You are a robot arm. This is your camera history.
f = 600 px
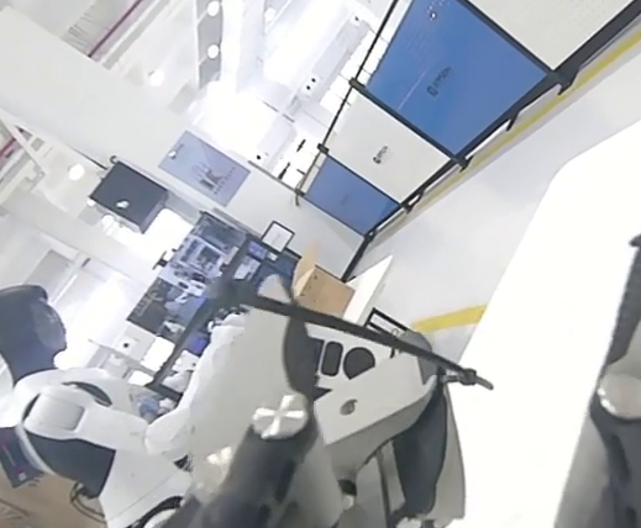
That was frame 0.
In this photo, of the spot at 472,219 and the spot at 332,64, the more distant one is the spot at 332,64.
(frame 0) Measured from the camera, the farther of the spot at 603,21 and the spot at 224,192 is the spot at 224,192.
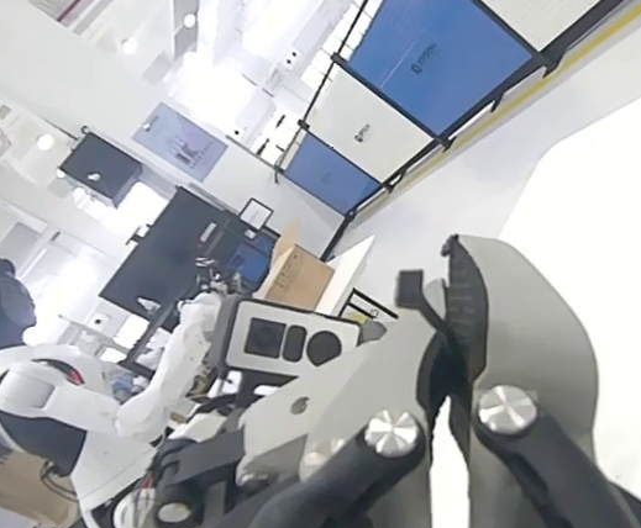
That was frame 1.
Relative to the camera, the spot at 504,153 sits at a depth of 2.78 m.
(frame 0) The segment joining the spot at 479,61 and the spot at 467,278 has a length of 1.39 m.
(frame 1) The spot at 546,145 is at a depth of 2.36 m.
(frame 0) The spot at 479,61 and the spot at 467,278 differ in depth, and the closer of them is the spot at 467,278.
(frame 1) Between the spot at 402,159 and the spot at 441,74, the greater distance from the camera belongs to the spot at 402,159.
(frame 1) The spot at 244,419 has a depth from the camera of 0.17 m.
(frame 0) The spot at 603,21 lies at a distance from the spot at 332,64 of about 3.82 m.
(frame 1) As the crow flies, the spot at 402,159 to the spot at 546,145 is 2.27 m.
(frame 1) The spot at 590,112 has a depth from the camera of 2.10 m.
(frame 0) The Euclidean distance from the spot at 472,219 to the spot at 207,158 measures 3.19 m.
